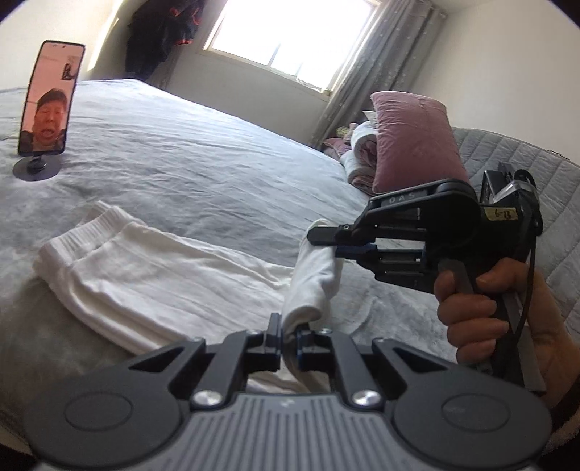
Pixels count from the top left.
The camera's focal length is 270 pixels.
how far away is the point at (504,158) from the point at (233,129)
Use m.

Straight line: 1.297 meters.

whether the point at (495,209) is farther from the viewer than the point at (358,57)

nope

quick q: the point at (285,226) under 1 meter from the cam?

yep

Who's farther from the camera here, the point at (233,129) or the point at (277,54)?

It's the point at (277,54).

Tell which is farther away: the point at (339,348) or the point at (504,158).

The point at (504,158) is the farther one.

I'd like to know the distance between the point at (495,209) and the point at (277,54). Use m.

Roughly 2.899 meters.

